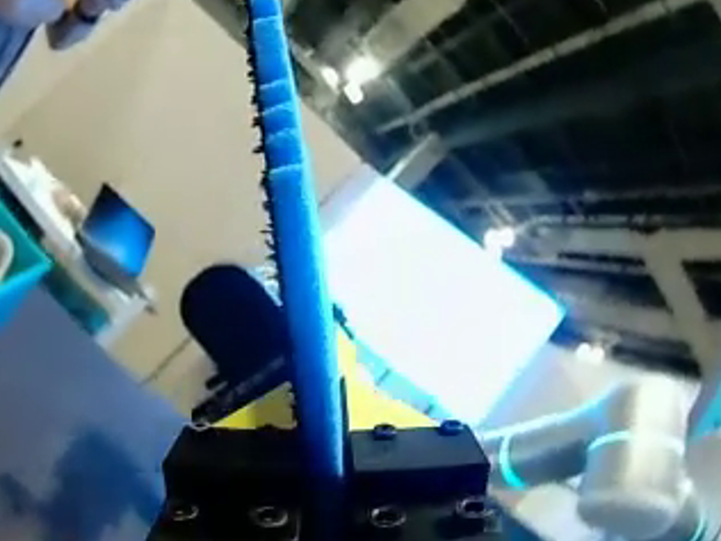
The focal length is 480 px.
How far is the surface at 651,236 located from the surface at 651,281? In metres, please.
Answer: Just about 0.835 m.
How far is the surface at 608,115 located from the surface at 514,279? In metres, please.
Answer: Just about 3.133 m.
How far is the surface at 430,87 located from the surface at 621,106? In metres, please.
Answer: Just about 2.445 m.
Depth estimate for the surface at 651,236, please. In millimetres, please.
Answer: Its depth is about 4739 mm.
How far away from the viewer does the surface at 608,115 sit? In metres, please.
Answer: About 4.081 m from the camera.
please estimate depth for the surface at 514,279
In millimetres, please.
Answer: 1966 mm.
